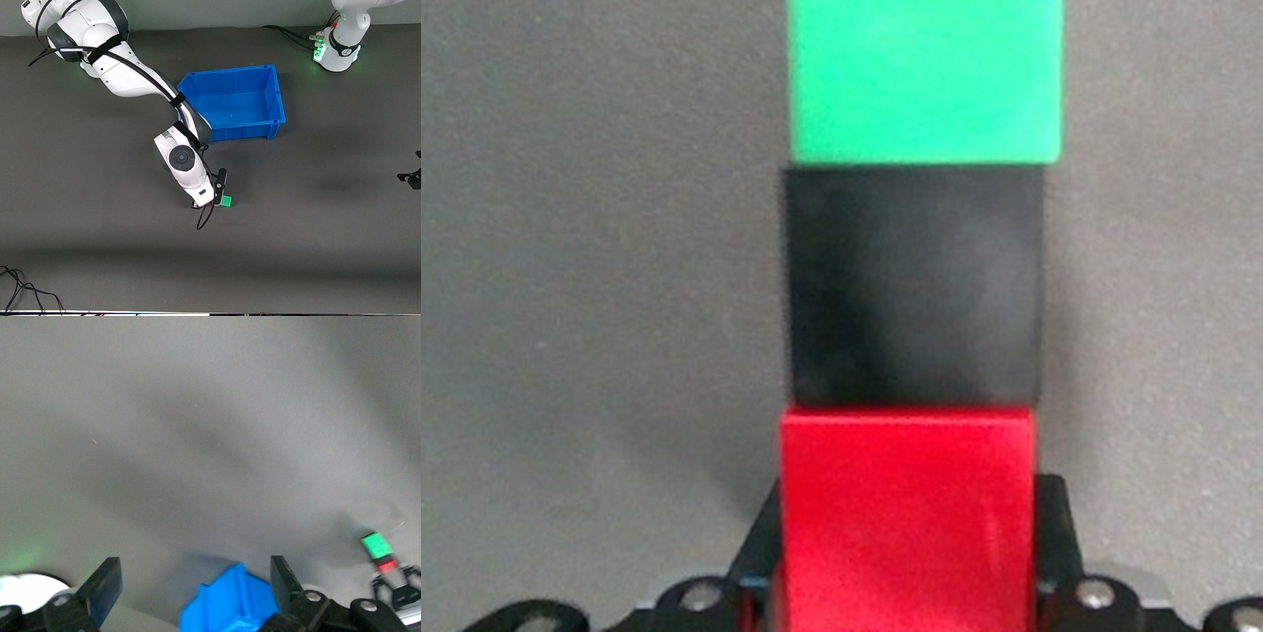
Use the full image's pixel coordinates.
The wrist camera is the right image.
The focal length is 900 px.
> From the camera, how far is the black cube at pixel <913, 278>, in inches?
Measured from the camera, the black cube at pixel <913, 278> is 5.0 inches away.
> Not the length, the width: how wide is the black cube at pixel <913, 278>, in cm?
The span of the black cube at pixel <913, 278> from edge to edge is 3.7 centimetres.
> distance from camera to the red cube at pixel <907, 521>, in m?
In camera coordinates, the red cube at pixel <907, 521> has a depth of 0.127 metres.
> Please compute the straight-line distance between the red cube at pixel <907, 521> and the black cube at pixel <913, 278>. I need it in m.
The real-world distance between the red cube at pixel <907, 521> and the black cube at pixel <913, 278> is approximately 0.034 metres.
